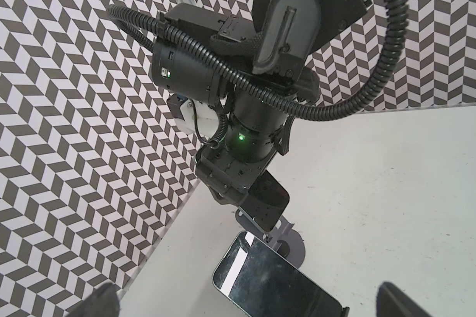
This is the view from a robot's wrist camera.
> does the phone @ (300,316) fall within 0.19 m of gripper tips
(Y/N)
N
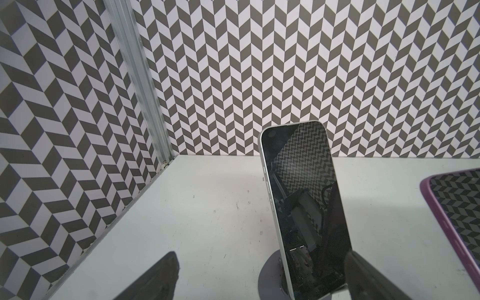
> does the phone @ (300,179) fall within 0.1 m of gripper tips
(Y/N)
Y
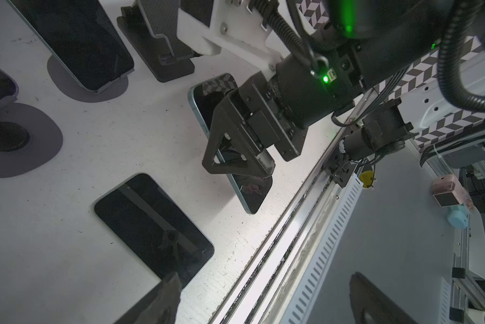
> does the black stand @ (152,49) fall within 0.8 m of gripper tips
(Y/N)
Y
